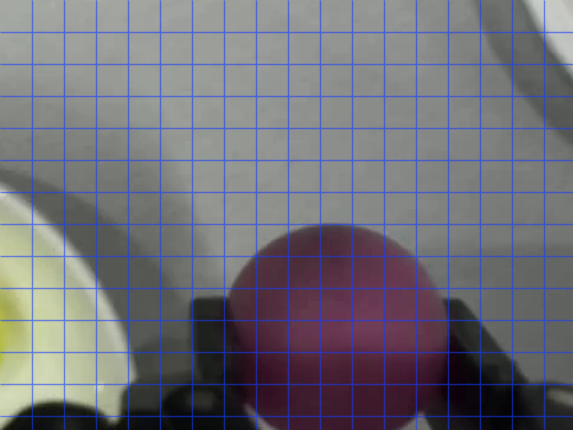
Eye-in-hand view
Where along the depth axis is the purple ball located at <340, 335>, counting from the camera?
5.9 inches

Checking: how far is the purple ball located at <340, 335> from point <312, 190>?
7.3 inches

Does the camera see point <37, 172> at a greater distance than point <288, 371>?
yes

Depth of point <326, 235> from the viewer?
6.4 inches

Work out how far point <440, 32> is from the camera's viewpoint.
12.7 inches

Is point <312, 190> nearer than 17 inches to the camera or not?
yes

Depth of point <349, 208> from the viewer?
13.2 inches

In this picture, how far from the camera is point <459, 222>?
13.4 inches

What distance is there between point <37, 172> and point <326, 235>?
7.4 inches

